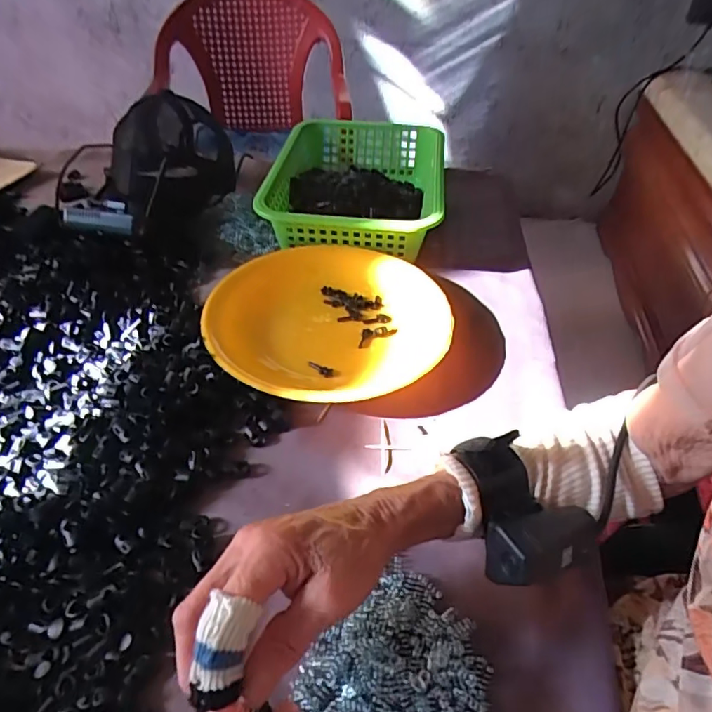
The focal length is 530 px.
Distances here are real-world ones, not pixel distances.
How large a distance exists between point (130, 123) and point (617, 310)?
1.385 meters

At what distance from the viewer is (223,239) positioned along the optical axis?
2.209 ft

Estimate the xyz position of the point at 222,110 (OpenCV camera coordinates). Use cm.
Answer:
(-33.5, -61.8, 132.3)

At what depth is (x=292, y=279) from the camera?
1.964 feet

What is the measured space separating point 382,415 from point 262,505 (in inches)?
5.32

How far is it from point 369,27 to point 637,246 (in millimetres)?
944

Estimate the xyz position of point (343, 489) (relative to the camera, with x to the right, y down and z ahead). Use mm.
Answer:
(-11, 108, 428)

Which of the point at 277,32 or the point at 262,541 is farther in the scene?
the point at 277,32

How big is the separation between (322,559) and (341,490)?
17.6 centimetres

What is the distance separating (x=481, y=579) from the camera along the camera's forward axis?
0.371 meters

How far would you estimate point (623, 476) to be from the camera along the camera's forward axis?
13.53 inches

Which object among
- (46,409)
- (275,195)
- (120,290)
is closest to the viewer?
(46,409)

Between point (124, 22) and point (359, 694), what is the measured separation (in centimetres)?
181.3

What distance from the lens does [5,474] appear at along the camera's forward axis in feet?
1.373

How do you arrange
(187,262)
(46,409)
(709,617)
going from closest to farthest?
(709,617) → (46,409) → (187,262)

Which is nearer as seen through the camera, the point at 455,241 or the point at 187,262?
the point at 187,262

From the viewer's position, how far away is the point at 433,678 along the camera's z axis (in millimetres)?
323

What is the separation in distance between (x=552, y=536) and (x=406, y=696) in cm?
13.3

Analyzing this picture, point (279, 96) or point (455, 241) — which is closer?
point (455, 241)

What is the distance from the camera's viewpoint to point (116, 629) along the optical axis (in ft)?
1.095

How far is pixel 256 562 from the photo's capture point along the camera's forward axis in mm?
240

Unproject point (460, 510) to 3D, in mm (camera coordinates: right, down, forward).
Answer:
(62, 91, 310)

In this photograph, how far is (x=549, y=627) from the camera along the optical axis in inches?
13.51
